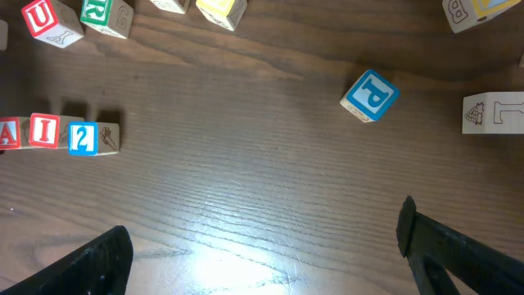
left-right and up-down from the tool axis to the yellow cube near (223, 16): 3 centimetres left, 8 centimetres up
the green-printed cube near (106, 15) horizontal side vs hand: left
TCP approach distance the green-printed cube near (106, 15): 18 centimetres
